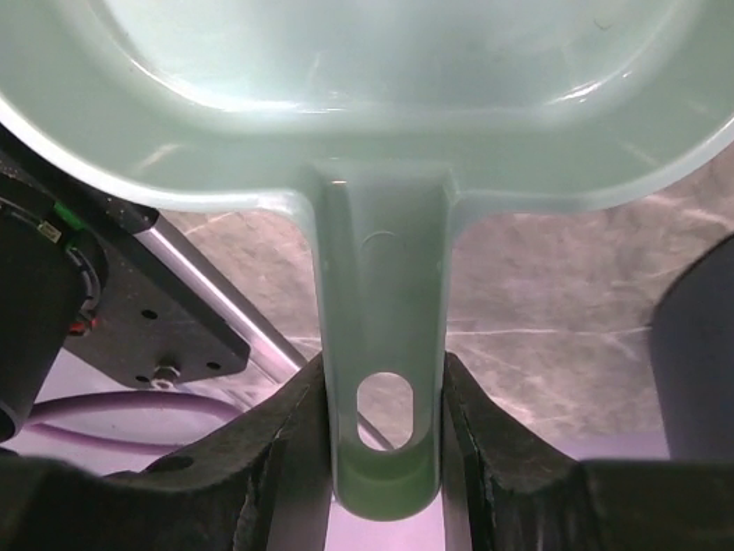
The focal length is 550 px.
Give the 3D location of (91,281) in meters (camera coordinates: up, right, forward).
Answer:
(-0.002, -0.093, 0.193)

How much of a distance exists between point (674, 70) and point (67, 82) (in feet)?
0.385

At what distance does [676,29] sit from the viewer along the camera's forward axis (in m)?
0.106

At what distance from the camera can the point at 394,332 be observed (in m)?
0.113

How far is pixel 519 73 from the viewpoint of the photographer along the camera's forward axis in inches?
4.51

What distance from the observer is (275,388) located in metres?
0.276

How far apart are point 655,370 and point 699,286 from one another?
48 millimetres

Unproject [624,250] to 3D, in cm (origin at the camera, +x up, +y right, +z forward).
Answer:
(0.9, 8.9, 18.3)

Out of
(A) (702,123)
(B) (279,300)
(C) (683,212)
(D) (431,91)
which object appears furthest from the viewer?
(B) (279,300)

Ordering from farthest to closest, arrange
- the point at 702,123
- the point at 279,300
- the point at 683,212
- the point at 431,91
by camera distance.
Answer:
the point at 279,300, the point at 683,212, the point at 431,91, the point at 702,123

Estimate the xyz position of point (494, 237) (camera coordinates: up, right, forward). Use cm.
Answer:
(1.3, 4.3, 18.4)

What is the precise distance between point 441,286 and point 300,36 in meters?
0.059

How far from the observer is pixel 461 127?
0.119 m

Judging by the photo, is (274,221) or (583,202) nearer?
(583,202)

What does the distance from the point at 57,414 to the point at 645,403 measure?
311mm

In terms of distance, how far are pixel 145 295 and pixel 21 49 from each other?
12.2cm

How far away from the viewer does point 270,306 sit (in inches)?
8.84

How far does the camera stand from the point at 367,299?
110mm

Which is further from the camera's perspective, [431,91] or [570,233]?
[570,233]

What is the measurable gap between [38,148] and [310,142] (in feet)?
0.158

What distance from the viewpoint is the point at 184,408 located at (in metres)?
0.293

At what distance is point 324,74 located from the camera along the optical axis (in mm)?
118

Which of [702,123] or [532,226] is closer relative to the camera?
[702,123]
